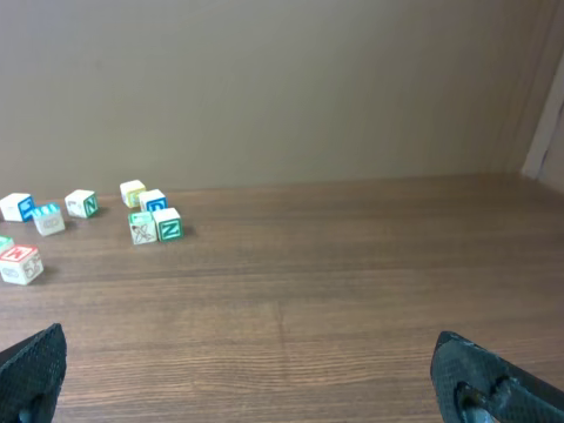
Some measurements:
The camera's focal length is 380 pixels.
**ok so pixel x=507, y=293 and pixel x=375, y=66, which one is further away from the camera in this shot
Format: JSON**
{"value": "pixel x=375, y=66"}

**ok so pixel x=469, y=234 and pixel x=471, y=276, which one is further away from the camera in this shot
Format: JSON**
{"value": "pixel x=469, y=234"}

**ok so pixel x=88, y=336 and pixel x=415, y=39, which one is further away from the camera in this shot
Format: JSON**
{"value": "pixel x=415, y=39"}

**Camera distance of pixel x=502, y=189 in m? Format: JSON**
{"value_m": 0.639}

